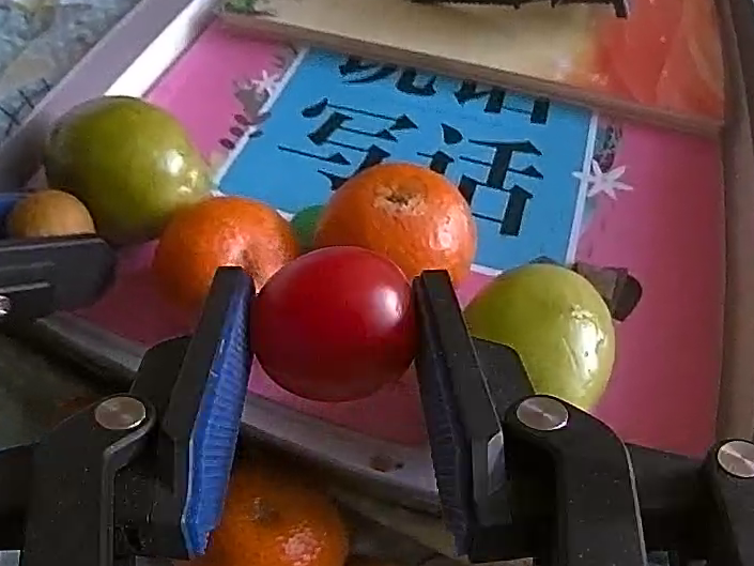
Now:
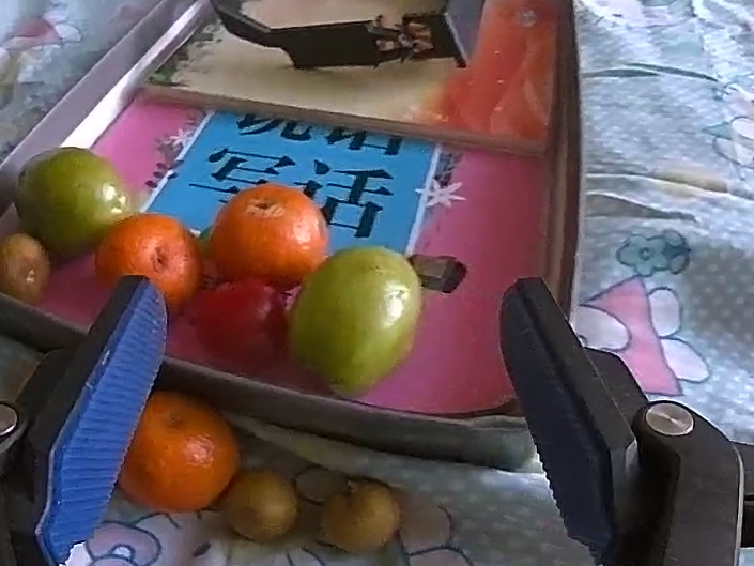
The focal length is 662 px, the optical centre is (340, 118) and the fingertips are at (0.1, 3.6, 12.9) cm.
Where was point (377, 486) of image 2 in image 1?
out of view
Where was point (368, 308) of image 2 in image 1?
[557, 350]
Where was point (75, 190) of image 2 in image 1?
[129, 158]
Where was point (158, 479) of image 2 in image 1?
out of view
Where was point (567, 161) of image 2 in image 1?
out of view
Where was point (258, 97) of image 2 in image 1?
[365, 36]
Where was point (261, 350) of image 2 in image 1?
[398, 400]
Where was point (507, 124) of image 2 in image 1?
[677, 94]
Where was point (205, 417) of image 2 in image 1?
[306, 502]
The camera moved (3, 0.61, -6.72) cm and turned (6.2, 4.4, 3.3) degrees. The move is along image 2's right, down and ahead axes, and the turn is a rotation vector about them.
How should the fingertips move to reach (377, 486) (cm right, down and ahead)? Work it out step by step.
Same point in image 1: out of view, so can't triangulate
Estimated depth ≈ 17.2 cm
Right of the camera ≈ 1.1 cm
Down from the camera ≈ 10.8 cm
Offset = (right, down, depth) - fingertips = (1.1, 10.8, 17.2) - (0.1, 3.6, 12.9) = (1.0, 7.2, 4.3) cm
If I closed now, would that point be between the fingertips? no
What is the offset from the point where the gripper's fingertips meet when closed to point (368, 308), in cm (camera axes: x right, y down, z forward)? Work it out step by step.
Same point in image 1: (557, 350)
Lens distortion: too large to triangulate
Estimated depth ≈ 18.7 cm
Right of the camera = (x - centre x) * depth / focal length = (368 - 340) * 18.7 / 662 = 0.8 cm
Down from the camera = (y - centre y) * depth / focal length = (308 - 118) * 18.7 / 662 = 5.4 cm
Offset = (right, down, depth) - fingertips = (0.8, 5.4, 18.7) - (0.1, 3.6, 12.9) = (0.7, 1.8, 5.8) cm
If I closed now, would that point be between the fingertips? no
